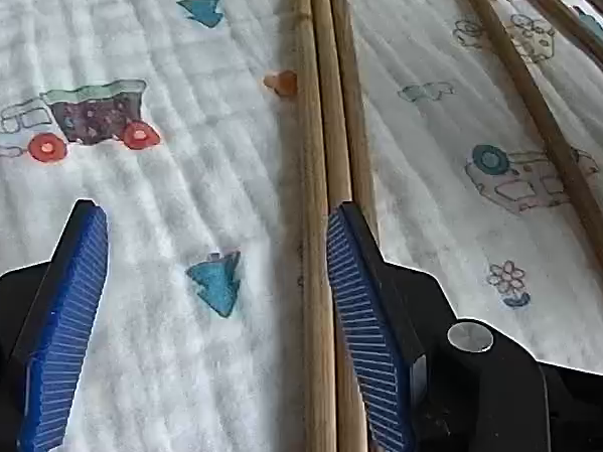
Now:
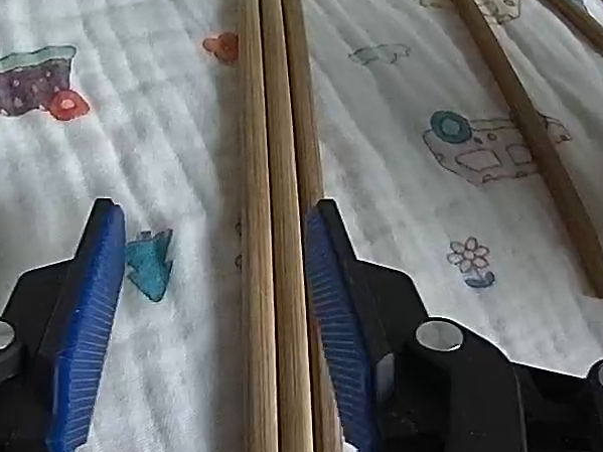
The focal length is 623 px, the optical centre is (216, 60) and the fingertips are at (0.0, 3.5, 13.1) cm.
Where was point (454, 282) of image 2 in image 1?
[493, 301]
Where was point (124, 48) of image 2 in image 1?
[191, 84]
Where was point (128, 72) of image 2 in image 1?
[195, 107]
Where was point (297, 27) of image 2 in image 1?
[350, 66]
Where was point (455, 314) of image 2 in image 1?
[487, 321]
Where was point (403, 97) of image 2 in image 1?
[447, 132]
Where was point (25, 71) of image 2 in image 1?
[98, 103]
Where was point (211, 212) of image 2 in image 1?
[275, 238]
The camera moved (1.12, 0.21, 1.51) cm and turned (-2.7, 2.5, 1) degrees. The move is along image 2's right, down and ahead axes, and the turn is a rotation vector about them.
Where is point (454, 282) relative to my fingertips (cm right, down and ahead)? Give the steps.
In image 1: (493, 301)
Lens distortion: too large to triangulate
Estimated depth ≈ 15.2 cm
Right of the camera ≈ 6.4 cm
Down from the camera ≈ 6.0 cm
Offset = (right, down, depth) − fingertips = (6.4, 6.0, 15.2) − (0.0, 3.5, 13.1) = (6.4, 2.5, 2.1) cm
Between the fingers? no
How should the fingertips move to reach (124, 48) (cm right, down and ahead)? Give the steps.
In image 1: (191, 84)
Lens distortion: small
With the camera's turn undone = (191, 84) rotated by (2.7, -2.5, -1) degrees = (164, 55)
Parallax in x = 164 − 124 = 40 px
Pixels from centre = 164 − 216 = -52 px
Depth = (focal length × move right − pixels from centre × move ahead) / parallax = (623 × 1.12 − (-52) × 1.51) / 40 = (697.76 − (-78.52)) / 40 = 776.28 / 40 = 19.4 cm
Right of the camera = (x − centre x) × depth / focal length = (124 − 216) × 19.4 / 623 = -2.9 cm
Down from the camera = (y − centre y) × depth / focal length = (48 − 60) × 19.4 / 623 = -0.4 cm
Offset = (right, down, depth) − fingertips = (-2.9, -0.4, 19.4) − (0.0, 3.5, 13.1) = (-2.9, -3.9, 6.3) cm
Between the fingers? no
